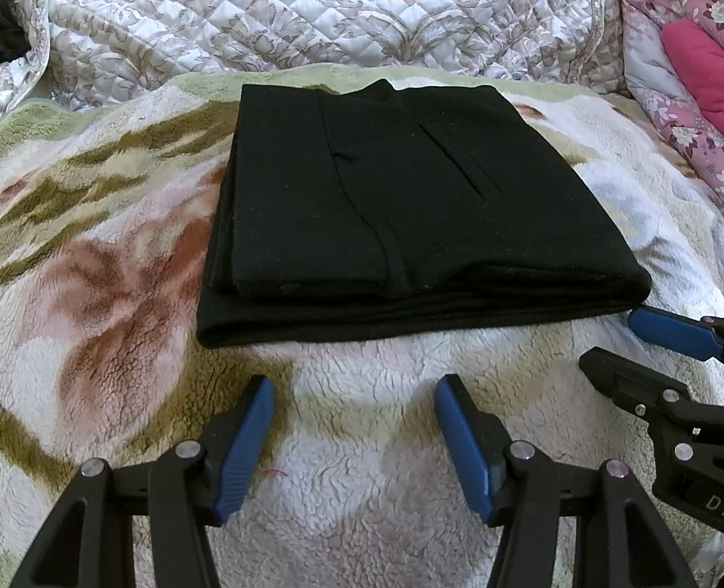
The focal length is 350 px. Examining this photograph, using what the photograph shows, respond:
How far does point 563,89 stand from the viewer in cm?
33.1

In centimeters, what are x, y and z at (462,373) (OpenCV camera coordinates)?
(3.8, 3.0, 12.3)

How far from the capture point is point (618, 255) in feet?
0.424

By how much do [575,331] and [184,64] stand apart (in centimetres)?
43.8

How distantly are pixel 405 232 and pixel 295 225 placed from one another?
0.132 ft

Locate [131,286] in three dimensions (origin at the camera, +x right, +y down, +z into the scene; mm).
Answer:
(-124, -4, 156)

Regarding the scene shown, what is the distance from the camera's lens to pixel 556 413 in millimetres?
112

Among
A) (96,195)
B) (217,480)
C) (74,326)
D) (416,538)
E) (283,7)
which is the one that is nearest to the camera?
(217,480)

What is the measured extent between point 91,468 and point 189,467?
2.8 centimetres

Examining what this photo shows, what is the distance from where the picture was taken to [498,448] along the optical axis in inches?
3.02

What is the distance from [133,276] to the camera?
0.524 feet

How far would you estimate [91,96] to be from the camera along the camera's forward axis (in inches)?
11.26

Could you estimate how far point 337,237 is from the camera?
0.384 ft

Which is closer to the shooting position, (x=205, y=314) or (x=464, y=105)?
(x=205, y=314)

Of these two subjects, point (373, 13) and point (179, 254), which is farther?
point (373, 13)

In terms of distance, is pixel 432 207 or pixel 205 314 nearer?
pixel 205 314

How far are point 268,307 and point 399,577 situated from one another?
0.101 meters

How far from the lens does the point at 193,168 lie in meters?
0.215

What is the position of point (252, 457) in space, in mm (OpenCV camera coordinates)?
(-30, 46, 86)

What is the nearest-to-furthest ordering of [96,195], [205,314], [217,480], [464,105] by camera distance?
[217,480]
[205,314]
[96,195]
[464,105]

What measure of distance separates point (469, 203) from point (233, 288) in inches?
4.12

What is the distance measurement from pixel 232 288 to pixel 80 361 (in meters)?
0.099

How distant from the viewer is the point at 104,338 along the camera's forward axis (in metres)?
0.135
